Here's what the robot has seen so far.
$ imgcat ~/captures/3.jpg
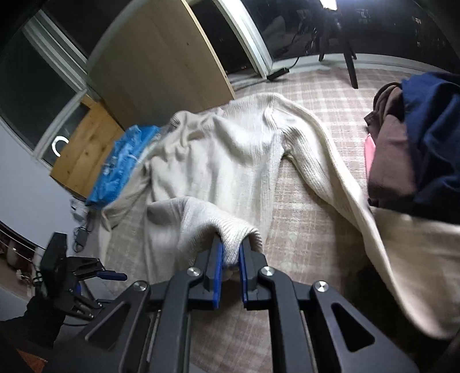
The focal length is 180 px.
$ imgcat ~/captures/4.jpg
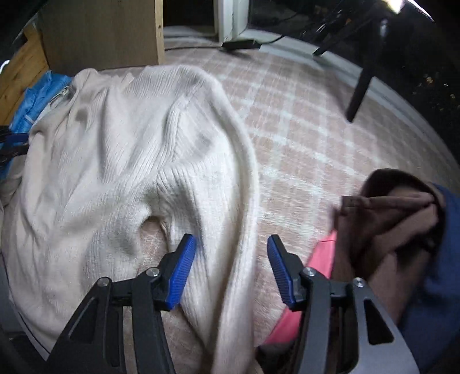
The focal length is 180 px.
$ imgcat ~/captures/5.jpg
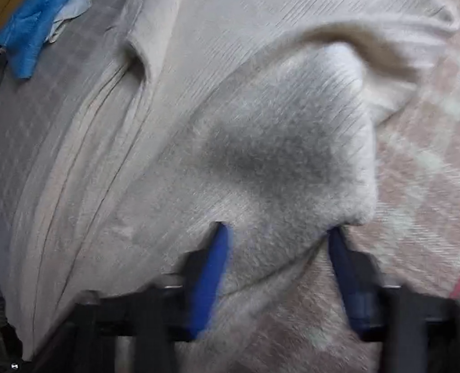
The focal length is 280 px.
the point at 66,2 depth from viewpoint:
32.9 cm
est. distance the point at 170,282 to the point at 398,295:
7.4 cm
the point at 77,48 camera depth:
32.2 cm
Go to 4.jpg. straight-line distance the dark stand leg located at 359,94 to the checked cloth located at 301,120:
10.0 cm
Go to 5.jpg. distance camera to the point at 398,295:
6.9 cm
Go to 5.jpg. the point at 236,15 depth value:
20.9 cm
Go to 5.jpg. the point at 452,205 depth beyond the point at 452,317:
7.9 cm
